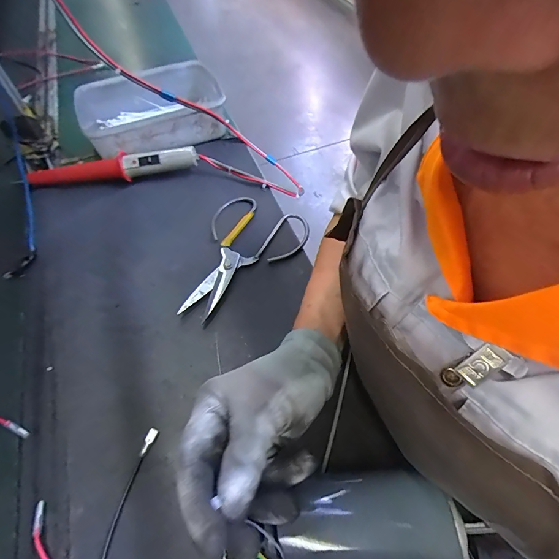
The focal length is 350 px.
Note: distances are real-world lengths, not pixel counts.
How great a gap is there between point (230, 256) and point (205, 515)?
299 millimetres

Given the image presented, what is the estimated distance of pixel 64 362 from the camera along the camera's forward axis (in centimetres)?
38.2

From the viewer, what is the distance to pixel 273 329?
1.306 feet

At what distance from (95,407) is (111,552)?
124 millimetres

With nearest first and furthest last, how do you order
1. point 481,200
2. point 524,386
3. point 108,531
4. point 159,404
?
point 524,386 < point 481,200 < point 108,531 < point 159,404

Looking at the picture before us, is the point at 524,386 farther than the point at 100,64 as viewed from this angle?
No

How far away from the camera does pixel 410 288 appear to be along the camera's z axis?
0.21m

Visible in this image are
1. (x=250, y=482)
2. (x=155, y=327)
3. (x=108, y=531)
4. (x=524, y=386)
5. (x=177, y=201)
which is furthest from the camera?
(x=177, y=201)

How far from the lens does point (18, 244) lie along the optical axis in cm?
48.2

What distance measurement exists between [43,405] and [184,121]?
42.8cm

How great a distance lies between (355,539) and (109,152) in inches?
22.54

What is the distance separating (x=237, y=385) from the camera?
0.781ft

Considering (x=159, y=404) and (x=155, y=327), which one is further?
(x=155, y=327)

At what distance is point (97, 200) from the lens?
521mm

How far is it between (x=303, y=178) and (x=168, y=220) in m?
1.20

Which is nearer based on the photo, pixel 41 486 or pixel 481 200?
pixel 481 200

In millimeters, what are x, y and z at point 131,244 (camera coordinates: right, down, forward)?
(-199, -47, 473)

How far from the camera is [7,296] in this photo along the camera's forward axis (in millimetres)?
440

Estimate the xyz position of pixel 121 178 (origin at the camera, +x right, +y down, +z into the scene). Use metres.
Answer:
(-0.241, -0.155, 0.538)

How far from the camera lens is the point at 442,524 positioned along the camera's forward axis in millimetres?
231

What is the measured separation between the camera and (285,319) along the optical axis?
1.321 feet

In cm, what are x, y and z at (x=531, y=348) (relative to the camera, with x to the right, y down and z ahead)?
(9.5, 2.6, 13.3)

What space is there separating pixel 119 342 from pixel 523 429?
0.37m
